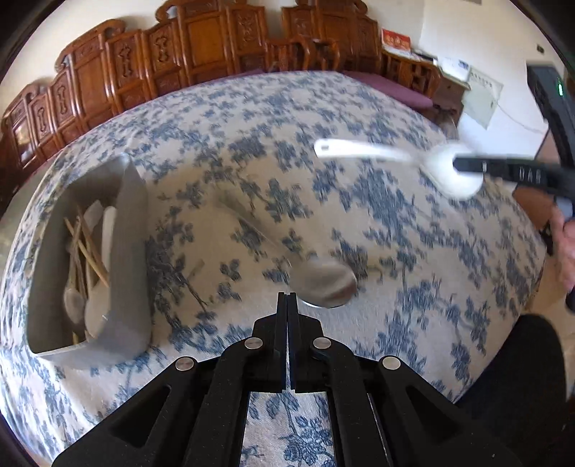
**Question:** Find the depth of the spot at (276, 327). Report lengths in centimetres. A rough figure will do. Reply in plain English.
**Answer:** Roughly 9 cm.

**Question:** Could you estimate how far the spot at (268, 369) is from the camera? Report lengths in centimetres. A rough figure will do. Reply in plain English.
**Answer:** About 7 cm.

**Question:** The spot at (253, 145) farther than the spot at (344, 214) by? Report lengths in centimetres. A rough figure will do. Reply in plain English.
**Answer:** By about 7 cm.

**Question:** For the log: distance between the spot at (268, 369) and the spot at (253, 145)? Report lengths in centimetres. A rough figure will do. Reply in plain English.
**Answer:** Looks like 27 cm.

**Question:** Pick the farther one: the spot at (113, 267) or the spot at (306, 178). Reply in plain English.
**Answer:** It would be the spot at (306, 178).

